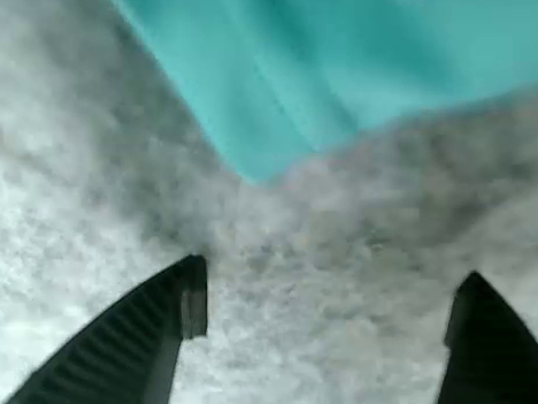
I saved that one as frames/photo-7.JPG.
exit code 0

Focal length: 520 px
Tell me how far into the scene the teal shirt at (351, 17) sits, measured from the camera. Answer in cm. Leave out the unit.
8.4
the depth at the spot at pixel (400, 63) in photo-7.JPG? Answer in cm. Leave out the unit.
8.7
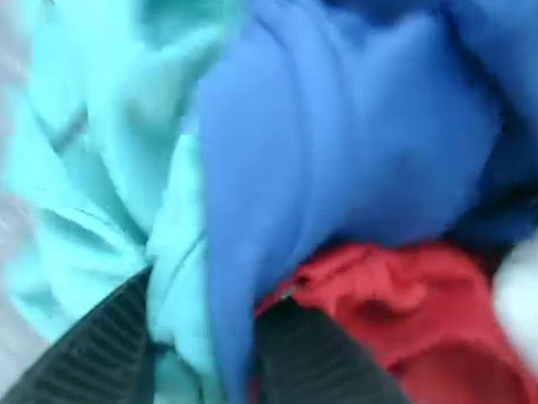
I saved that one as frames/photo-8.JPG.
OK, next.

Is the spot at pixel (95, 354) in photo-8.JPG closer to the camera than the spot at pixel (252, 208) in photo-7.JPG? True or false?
true
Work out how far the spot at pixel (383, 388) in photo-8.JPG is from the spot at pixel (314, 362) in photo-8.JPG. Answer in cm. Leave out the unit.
1.3
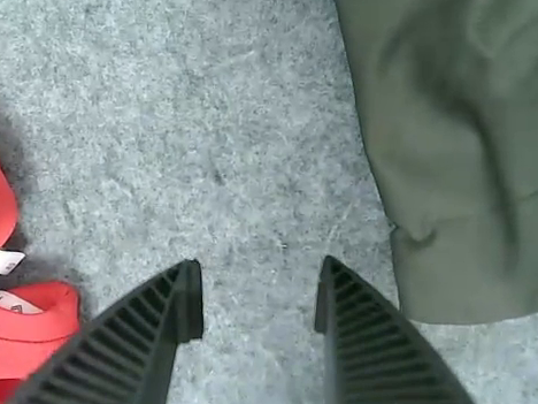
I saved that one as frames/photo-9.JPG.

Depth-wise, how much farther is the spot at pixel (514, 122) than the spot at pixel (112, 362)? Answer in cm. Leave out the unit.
14.3
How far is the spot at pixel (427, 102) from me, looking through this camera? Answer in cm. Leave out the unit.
23.1
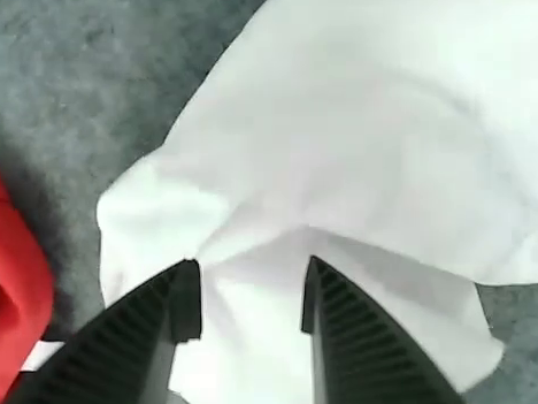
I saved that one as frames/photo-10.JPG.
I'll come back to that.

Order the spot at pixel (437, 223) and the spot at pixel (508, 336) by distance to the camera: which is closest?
spot at pixel (437, 223)
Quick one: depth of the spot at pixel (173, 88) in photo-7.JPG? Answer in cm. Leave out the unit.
9.1
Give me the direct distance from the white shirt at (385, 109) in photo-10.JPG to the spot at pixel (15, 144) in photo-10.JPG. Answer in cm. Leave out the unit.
14.3
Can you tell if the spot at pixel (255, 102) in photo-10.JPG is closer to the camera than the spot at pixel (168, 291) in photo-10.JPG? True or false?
false
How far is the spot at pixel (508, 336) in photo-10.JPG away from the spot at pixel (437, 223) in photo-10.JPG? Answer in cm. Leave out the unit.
7.5
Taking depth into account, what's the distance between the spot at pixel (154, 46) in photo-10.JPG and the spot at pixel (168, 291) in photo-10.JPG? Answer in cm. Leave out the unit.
11.0
